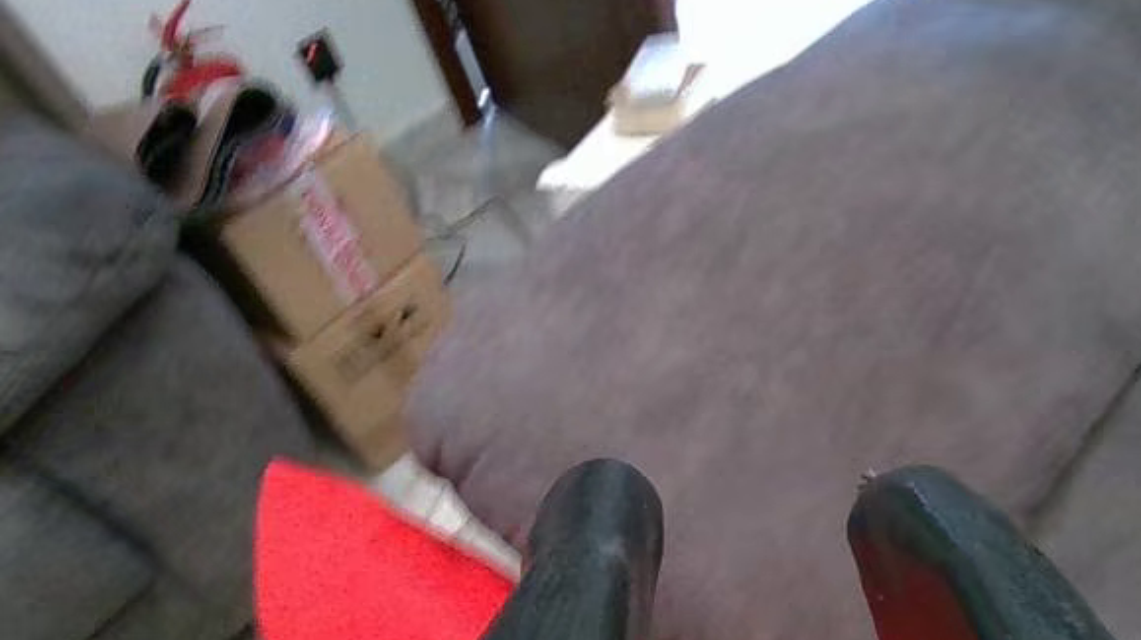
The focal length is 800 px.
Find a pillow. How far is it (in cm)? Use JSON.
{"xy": [921, 247], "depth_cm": 33.0}
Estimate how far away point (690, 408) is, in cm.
29.7
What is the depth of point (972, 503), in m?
0.086
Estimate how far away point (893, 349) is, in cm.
30.8
